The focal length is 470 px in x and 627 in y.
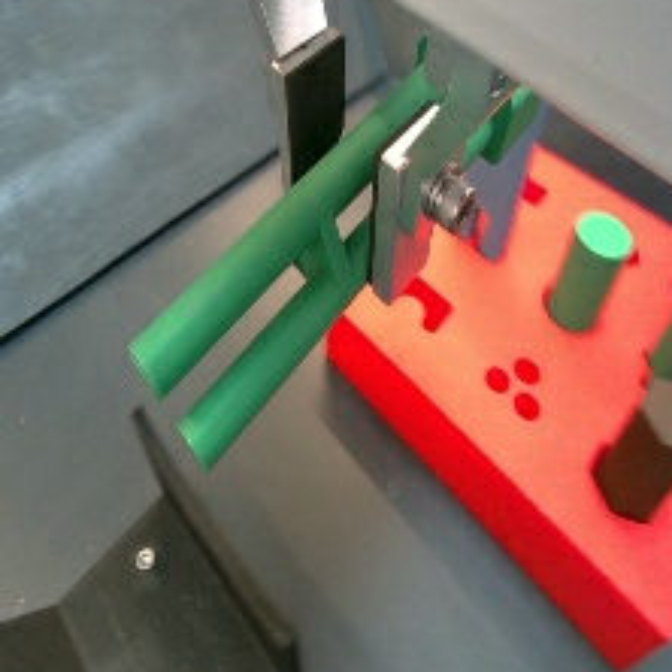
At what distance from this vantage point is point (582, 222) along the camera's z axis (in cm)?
28.5

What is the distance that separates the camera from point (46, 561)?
0.916ft

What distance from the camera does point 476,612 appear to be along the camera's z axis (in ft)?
0.888

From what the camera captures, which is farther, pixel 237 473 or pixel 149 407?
pixel 149 407

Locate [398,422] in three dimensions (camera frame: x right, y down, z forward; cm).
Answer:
(4.2, 4.3, 32.0)

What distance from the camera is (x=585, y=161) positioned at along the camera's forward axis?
1.458 feet

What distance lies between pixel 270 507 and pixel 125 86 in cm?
30.4

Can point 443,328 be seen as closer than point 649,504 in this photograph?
No

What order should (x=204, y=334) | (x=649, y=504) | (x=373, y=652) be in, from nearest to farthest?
(x=204, y=334) → (x=649, y=504) → (x=373, y=652)

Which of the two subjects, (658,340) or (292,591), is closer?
(292,591)

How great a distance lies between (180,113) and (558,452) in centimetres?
37.4

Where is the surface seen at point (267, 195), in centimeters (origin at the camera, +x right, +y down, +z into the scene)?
(-6.5, -10.1, 45.0)

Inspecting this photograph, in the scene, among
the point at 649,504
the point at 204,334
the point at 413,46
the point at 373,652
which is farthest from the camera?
the point at 413,46

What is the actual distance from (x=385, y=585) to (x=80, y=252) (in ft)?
0.999

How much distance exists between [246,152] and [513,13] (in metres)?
0.420

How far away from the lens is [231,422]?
0.124m

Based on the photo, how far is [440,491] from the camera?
1.004ft

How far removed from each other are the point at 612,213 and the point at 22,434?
452mm

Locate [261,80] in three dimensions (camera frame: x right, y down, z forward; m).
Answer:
(-0.075, -0.195, 0.472)

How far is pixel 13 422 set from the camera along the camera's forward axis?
1.063ft

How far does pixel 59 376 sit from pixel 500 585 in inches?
12.54

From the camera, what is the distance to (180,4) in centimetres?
43.5

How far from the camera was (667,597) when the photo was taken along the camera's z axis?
0.748ft
